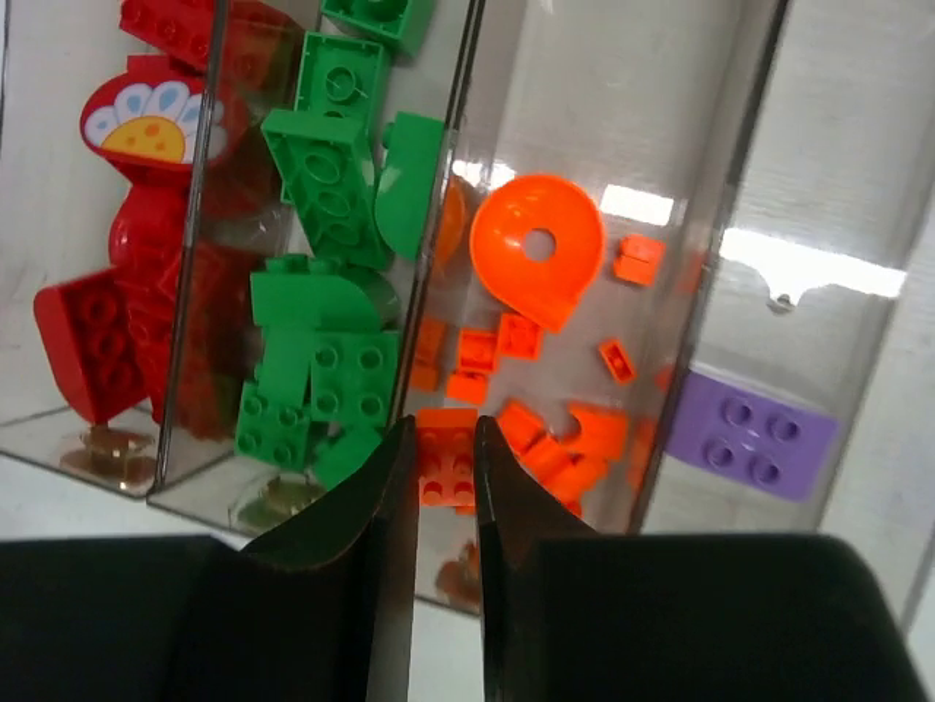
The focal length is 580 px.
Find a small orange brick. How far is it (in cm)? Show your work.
Position in the image: (447, 465)
Edge pixels: (447, 408), (447, 506)
Span in pixels = 506 − 408 = 98 px
Physical span ≈ 2.4 cm
Depth = focal length × physical span ÷ span in pixels = 580 × 2.4 ÷ 98 = 14.2 cm
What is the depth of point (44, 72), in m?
0.254
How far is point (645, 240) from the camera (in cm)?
19.9
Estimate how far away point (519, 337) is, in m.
0.215
